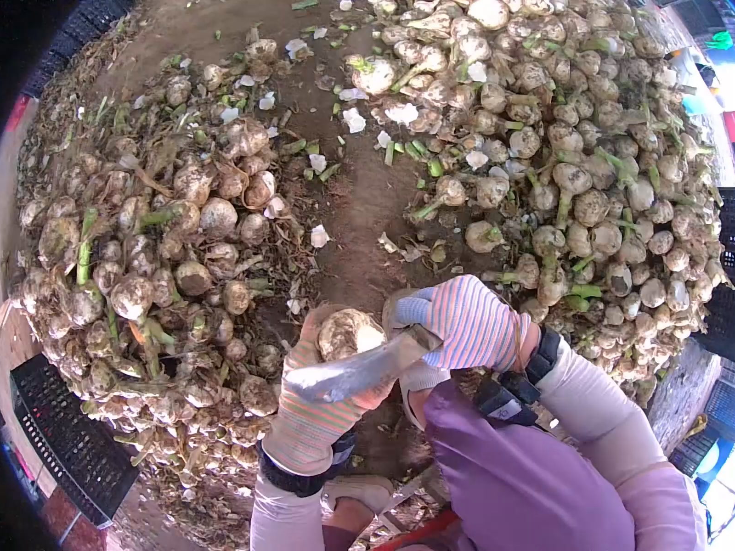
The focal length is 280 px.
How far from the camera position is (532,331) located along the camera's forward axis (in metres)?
0.228

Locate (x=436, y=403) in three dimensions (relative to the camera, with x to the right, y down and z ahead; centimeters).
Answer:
(7.0, 13.6, 27.2)

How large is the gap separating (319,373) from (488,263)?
36.2 cm

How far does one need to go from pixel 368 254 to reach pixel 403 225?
68 mm

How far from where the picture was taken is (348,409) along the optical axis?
7.95 inches

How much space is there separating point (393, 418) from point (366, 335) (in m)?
0.322

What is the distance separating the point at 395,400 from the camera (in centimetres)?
45.2

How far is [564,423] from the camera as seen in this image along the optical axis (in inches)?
8.44

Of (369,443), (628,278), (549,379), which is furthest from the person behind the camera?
(369,443)

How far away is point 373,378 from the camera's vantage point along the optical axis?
7.34 inches

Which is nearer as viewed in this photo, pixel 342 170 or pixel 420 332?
pixel 420 332

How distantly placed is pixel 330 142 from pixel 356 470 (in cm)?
60.1

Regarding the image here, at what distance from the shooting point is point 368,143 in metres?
0.410

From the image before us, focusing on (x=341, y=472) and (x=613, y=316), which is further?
(x=341, y=472)

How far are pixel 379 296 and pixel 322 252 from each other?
0.110 meters

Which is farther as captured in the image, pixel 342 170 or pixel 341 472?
pixel 341 472

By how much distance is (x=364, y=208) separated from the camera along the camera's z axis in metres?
0.422

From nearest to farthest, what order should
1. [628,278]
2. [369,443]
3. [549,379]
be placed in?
[549,379], [628,278], [369,443]

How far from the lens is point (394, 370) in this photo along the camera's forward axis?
197 millimetres

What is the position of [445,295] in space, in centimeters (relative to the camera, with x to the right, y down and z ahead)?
(6.5, 1.6, 22.8)

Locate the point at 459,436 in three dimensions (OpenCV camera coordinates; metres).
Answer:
(0.085, 0.155, 0.229)

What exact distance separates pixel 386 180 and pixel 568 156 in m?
0.282

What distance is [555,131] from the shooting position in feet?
1.007
